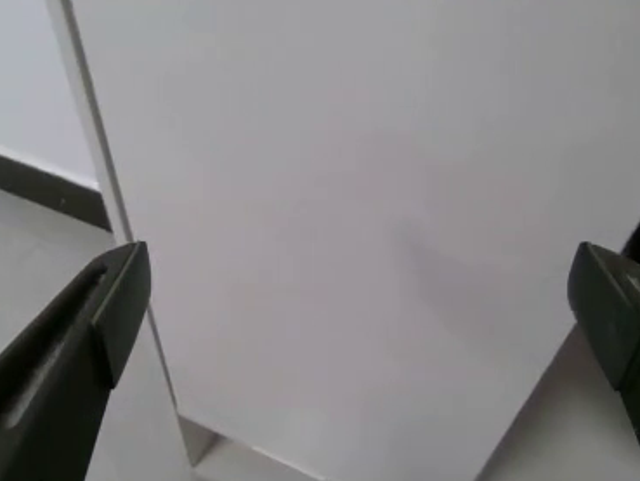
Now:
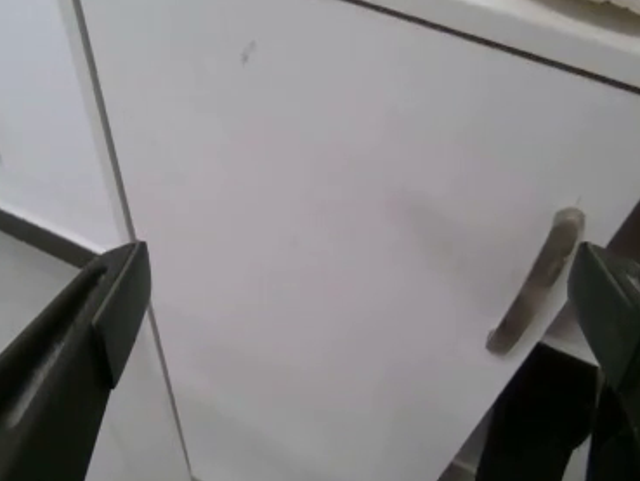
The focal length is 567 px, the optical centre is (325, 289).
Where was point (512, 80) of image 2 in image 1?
out of view
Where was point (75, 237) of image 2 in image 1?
[36, 159]
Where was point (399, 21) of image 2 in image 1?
out of view
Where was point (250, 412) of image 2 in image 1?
[251, 201]
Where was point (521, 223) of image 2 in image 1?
out of view
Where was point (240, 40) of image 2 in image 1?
out of view
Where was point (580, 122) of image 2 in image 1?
out of view
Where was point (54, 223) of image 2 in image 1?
[11, 144]
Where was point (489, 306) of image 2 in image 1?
out of view
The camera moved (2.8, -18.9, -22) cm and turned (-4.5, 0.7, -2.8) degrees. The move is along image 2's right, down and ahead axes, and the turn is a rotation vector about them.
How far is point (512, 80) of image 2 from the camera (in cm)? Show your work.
In image 1: out of view, so can't triangulate
Depth ≈ 21.4 cm
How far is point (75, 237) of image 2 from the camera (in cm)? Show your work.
In image 1: (36, 159)
Lens distortion: small
Corrected for the turn = (36, 159) rotated by (4.5, -0.7, 2.8) degrees = (29, 95)
Shift in y = 95 − 237 = -142 px
Pixels from centre = 95 − 289 = -194 px
Depth = (focal length × move down − pixels from centre × move ahead) ÷ shift = (567 × (-18.9) − (-194) × (-22)) ÷ (-142) = (-10716.3 − 4268) ÷ (-142) = -14984.3 ÷ (-142) = 105.5 cm
